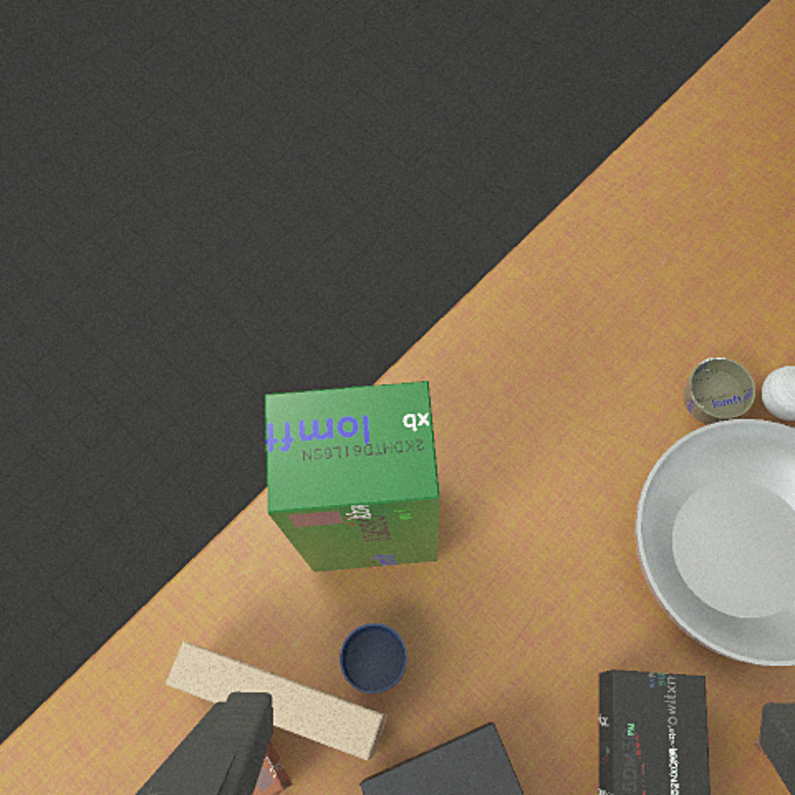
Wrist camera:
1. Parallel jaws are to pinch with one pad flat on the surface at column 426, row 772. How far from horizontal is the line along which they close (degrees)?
90
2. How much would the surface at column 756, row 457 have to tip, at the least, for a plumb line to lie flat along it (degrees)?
54
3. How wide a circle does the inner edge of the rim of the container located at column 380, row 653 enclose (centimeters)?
3.2
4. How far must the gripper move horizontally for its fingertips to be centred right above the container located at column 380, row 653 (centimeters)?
5.2
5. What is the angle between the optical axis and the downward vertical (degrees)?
21
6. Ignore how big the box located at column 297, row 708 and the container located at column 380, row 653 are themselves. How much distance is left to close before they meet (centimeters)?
0.6
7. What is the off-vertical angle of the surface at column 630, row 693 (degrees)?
90
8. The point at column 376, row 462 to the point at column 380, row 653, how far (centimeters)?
15.4
